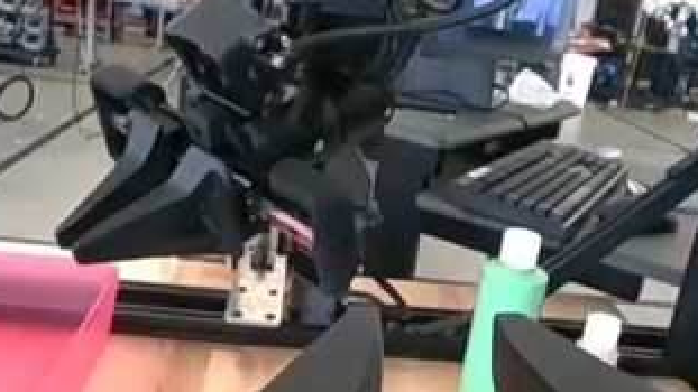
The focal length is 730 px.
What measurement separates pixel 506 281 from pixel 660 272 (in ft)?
1.137

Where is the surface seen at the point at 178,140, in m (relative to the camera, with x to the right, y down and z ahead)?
(-0.089, -0.029, 0.384)

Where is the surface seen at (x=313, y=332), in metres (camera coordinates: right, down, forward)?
(-0.032, 0.125, 0.661)

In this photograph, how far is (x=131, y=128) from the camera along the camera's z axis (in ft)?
1.293

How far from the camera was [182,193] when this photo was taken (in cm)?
35.0

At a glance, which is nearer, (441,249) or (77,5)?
(441,249)

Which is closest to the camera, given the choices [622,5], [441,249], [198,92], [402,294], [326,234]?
[326,234]

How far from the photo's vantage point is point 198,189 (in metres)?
0.350

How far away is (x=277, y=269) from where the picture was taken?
74.3 centimetres

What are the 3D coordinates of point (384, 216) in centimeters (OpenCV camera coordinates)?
(4.7, 2.7, 94.3)

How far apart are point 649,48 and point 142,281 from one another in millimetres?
4719

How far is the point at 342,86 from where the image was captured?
404mm

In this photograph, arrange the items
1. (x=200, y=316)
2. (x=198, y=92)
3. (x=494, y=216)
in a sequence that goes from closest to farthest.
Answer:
(x=198, y=92) → (x=200, y=316) → (x=494, y=216)

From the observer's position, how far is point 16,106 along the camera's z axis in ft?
15.235

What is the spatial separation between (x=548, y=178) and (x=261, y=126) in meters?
0.740

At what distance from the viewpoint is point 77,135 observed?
4.230m

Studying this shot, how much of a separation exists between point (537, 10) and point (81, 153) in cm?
326.6

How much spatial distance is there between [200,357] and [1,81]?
514.9cm

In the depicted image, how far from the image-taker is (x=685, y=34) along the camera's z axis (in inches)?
183.06

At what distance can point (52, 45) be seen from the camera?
5424 millimetres

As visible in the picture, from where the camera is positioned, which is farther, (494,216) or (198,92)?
(494,216)

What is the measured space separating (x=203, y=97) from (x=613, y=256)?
22.83 inches

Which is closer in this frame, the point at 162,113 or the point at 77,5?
the point at 162,113
